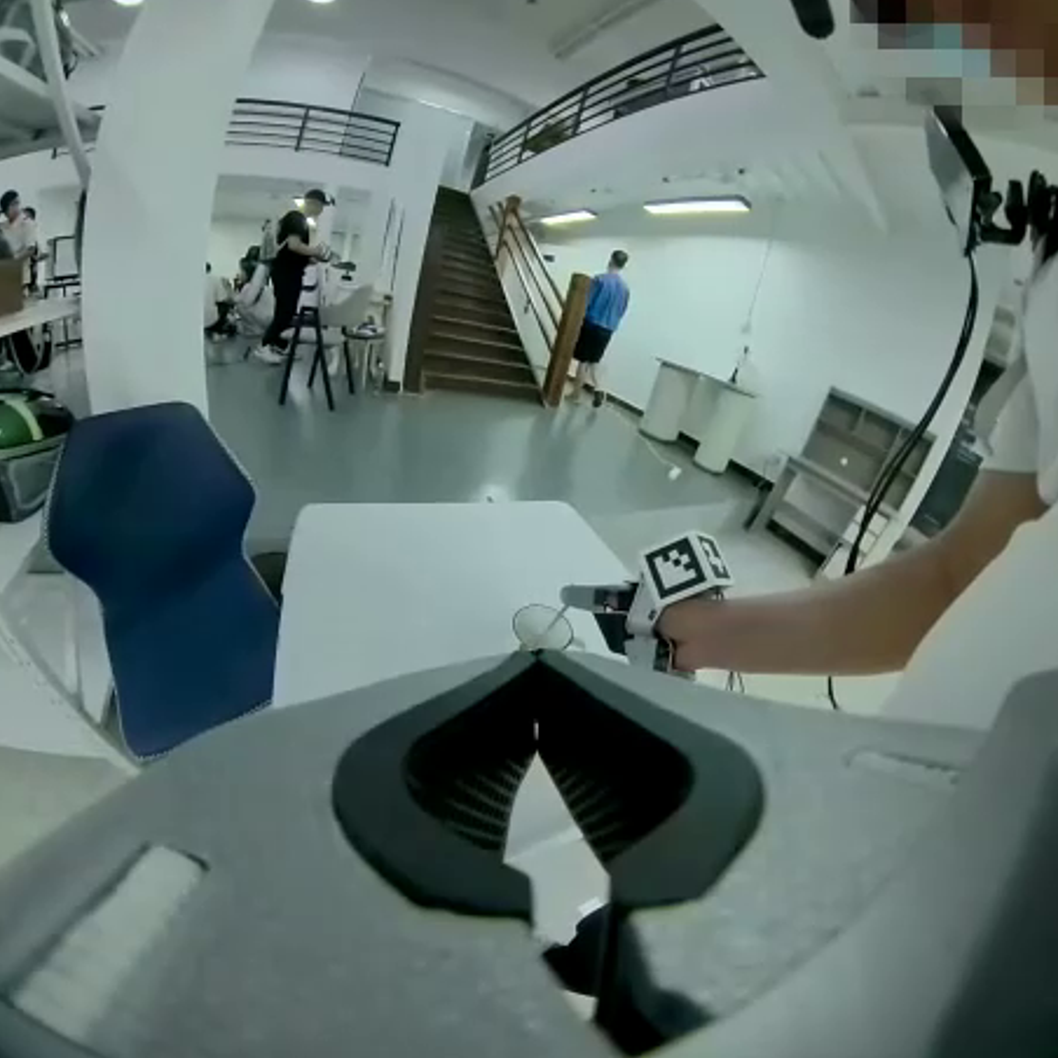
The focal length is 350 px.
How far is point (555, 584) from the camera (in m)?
0.637
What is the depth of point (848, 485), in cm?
209.8
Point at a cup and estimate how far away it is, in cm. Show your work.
Pixel: (539, 630)
Edge pixels: (513, 628), (572, 628)
Apparent size = 572 − 513 = 59 px
Actual size ≈ 7.5 cm
Depth = focal length × actual size ÷ apparent size = 350 × 7.5 ÷ 59 = 44.5 cm
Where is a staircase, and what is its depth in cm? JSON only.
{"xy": [478, 319], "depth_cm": 371.2}
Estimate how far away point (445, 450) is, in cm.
200.5
